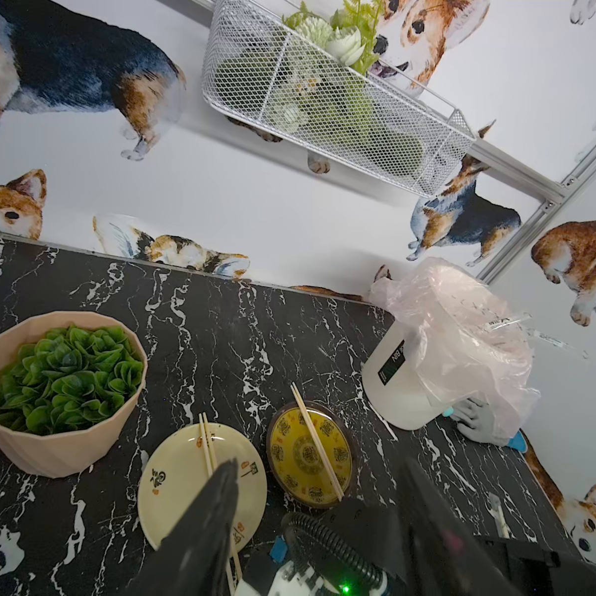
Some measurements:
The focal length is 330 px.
What is the distance between the camera and the pink succulent pot at (60, 443)? 29.1 centimetres
Should the TCP slide left or right to align with the pink succulent pot at (60, 443)? Left
